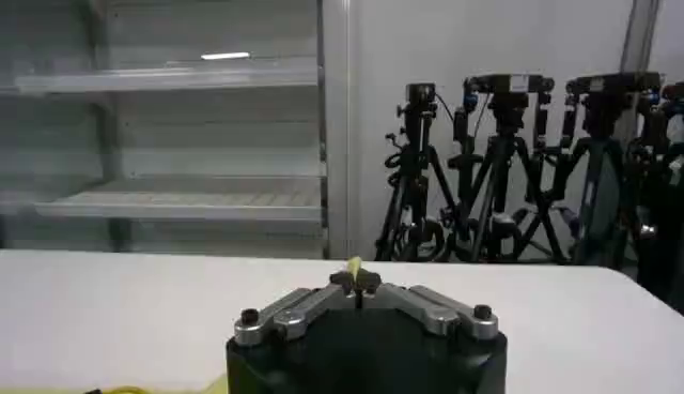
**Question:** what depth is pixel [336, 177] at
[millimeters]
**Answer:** roughly 1026 millimeters

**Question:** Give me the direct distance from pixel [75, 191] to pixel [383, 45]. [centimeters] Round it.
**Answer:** roughly 126 centimeters

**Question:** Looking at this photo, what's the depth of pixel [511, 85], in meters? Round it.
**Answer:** roughly 1.00 meters

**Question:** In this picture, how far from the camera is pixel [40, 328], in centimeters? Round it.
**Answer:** roughly 37 centimeters

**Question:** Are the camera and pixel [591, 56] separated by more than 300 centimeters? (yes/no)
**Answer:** no

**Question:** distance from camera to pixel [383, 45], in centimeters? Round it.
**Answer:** roughly 139 centimeters

